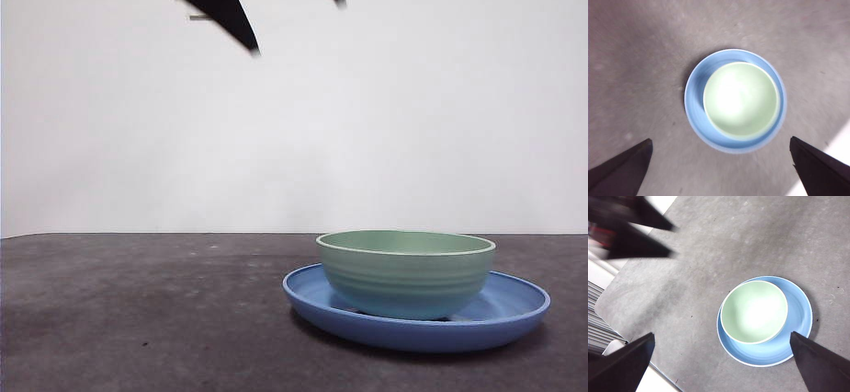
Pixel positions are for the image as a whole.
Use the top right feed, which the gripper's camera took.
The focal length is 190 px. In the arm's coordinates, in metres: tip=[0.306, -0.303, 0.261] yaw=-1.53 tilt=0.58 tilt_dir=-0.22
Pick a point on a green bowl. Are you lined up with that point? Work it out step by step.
Green bowl: pixel (740, 99)
Spot straight below the gripper: (702, 138)
Error right in the image ≈ 0.075 m
Error up in the image ≈ 0.077 m
Image right, in the arm's axes = (cos(yaw), sin(yaw)) = (cos(-1.53), sin(-1.53)) = (0.041, -0.999)
Image up, in the arm's axes = (-sin(yaw), cos(yaw)) = (0.999, 0.041)
Move = error right × image right + error up × image up = 0.075 × (0.041, -0.999) + 0.077 × (0.999, 0.041) = (0.080, -0.072) m
Goal = tip + move = (0.306, -0.303) + (0.080, -0.072) = (0.386, -0.375) m
Distance to move = √(0.080² + (-0.072)²) = 0.108 m
Lined up (within 0.02 m)? 0.108 ≥ 0.02, so no
